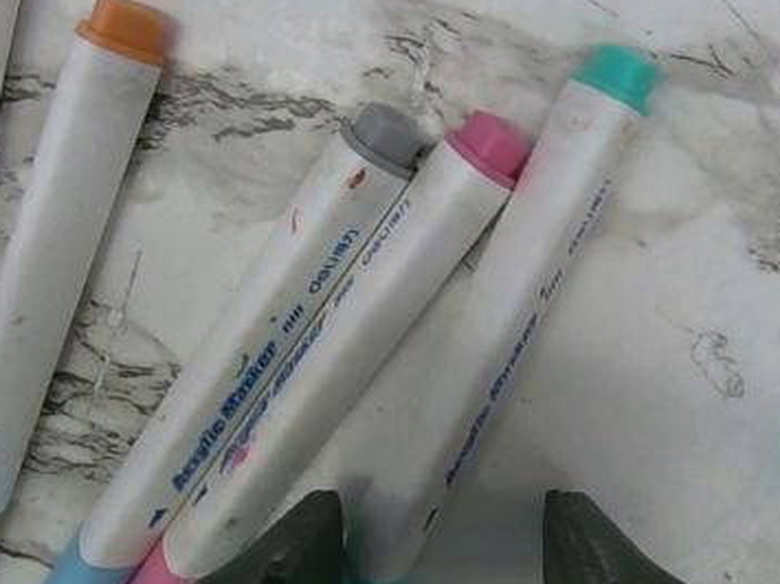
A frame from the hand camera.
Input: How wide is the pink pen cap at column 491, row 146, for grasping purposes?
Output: 11 mm
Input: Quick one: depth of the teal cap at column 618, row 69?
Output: 123 mm
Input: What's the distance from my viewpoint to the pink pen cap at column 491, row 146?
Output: 126 mm
